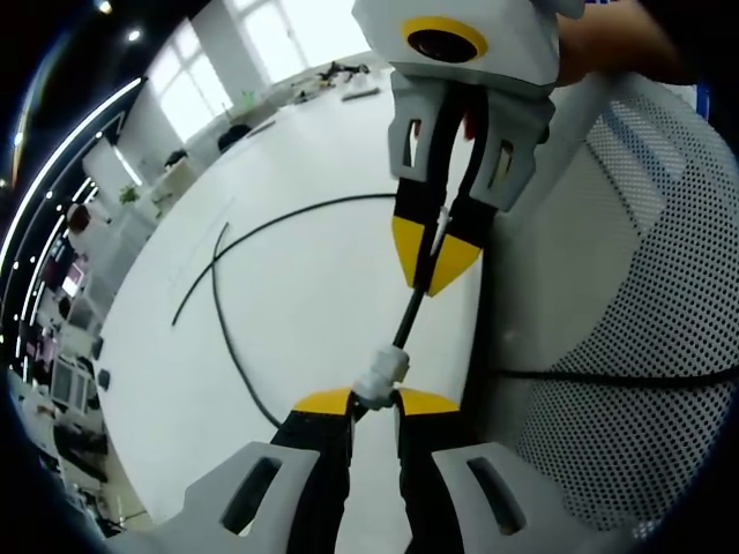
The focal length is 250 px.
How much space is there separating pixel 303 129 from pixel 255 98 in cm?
219.1

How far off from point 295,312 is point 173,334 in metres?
0.274

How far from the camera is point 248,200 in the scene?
49.2cm

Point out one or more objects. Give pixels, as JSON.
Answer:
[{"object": "white cable gland", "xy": [378, 373]}, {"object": "black cable", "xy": [228, 337]}]

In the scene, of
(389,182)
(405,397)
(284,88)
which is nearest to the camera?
(405,397)

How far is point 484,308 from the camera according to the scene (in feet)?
0.710

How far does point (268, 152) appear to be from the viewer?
66.6cm

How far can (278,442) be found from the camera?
63mm

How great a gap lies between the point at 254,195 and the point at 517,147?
55.0cm

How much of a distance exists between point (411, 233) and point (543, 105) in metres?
0.101

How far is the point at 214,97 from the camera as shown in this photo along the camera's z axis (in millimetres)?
1990

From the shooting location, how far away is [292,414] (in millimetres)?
80

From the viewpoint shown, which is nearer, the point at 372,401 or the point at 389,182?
the point at 372,401

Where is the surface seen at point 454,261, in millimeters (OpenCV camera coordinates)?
(44, -10, 126)

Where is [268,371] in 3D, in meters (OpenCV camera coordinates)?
(-0.116, 0.101, 0.240)

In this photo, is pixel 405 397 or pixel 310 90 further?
pixel 310 90

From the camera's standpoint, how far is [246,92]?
1.882 metres

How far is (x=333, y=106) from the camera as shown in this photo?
0.816m
